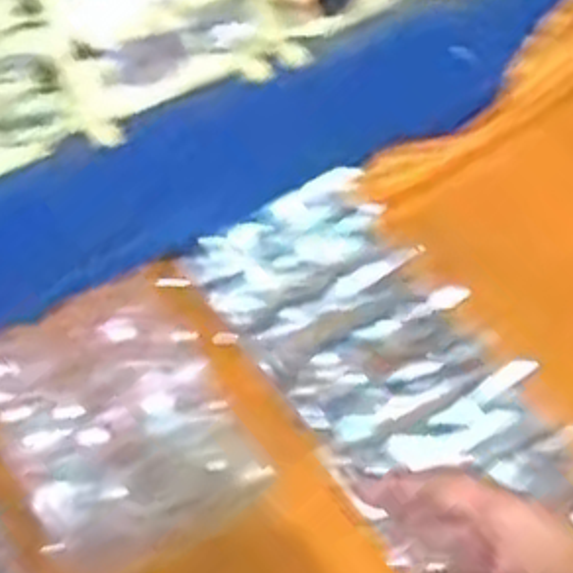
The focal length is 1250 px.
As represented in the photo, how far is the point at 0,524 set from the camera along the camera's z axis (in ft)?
2.646

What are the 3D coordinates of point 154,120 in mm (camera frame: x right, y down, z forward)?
(-102, -128, 959)

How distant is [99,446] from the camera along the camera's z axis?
2.848 ft

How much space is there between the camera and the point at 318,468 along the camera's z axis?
0.834 metres

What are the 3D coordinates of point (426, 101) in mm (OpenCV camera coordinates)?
(110, -147, 998)

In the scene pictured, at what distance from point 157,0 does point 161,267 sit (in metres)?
0.194

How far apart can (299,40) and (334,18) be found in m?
0.037

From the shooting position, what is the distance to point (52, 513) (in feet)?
2.739

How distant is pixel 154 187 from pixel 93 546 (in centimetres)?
29.5

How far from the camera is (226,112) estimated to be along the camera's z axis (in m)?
0.984

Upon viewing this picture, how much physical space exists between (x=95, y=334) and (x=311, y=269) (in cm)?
17.1

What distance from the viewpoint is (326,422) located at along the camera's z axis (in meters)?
0.852

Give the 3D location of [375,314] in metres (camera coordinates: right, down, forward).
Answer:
(0.063, 0.020, 0.902)

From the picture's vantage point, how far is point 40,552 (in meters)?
0.809

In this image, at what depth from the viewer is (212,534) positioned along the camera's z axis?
82.2cm

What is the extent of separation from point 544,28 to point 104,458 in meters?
0.493

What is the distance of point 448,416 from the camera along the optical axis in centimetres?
86.5

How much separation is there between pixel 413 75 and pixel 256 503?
369mm
